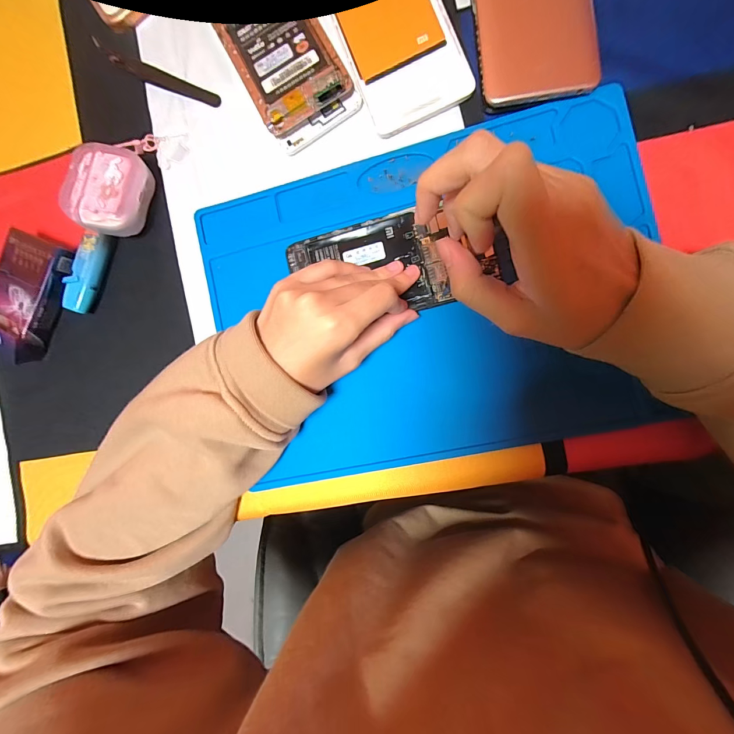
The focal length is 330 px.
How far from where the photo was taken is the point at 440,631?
0.252m

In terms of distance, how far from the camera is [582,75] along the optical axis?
0.724 feet

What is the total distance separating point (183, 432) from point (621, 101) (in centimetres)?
35.8

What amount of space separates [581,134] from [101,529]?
16.58 inches

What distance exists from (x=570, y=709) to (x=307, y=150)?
0.407 m

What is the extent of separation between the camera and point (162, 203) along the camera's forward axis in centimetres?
27.5

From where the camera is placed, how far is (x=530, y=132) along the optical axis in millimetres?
232

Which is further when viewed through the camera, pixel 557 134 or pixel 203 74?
pixel 203 74

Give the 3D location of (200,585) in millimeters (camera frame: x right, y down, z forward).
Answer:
(-139, 183, 276)

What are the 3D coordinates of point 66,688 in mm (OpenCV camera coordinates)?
(-172, 184, 189)

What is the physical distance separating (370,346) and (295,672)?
200 millimetres

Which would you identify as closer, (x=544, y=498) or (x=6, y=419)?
(x=6, y=419)

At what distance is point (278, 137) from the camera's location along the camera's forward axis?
258 mm

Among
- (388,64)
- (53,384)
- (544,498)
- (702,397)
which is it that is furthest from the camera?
(544,498)

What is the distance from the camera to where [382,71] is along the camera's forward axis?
250 mm

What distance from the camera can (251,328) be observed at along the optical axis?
205mm

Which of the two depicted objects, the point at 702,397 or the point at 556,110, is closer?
the point at 702,397

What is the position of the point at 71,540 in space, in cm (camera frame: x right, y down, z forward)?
(-19.7, 11.6, 22.1)

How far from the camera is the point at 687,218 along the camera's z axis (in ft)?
0.738

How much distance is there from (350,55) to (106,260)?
253 millimetres

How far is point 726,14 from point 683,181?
0.365 ft

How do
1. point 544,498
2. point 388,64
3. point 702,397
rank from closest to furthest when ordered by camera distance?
point 702,397
point 388,64
point 544,498

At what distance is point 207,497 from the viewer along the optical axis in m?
0.218
